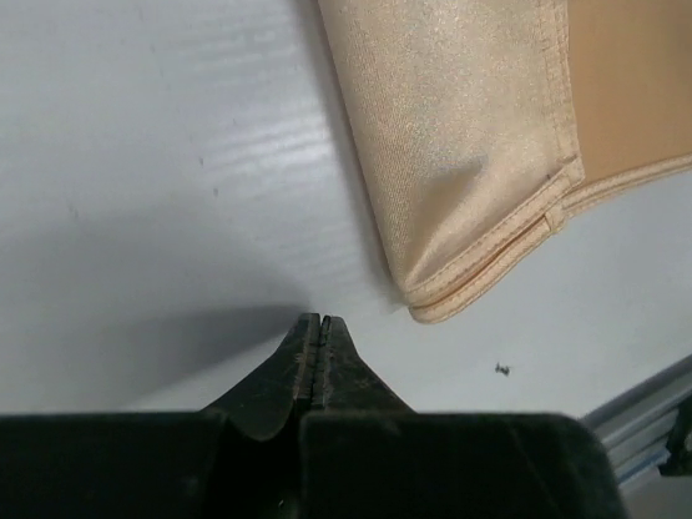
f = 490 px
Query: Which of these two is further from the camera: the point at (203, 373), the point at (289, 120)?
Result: point at (203, 373)
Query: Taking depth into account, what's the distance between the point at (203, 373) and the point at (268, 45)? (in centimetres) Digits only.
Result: 9.4
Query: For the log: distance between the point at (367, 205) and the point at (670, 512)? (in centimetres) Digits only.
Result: 46.5
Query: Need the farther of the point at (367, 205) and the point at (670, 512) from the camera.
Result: point at (670, 512)
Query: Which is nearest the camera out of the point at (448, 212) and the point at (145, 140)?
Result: point at (145, 140)
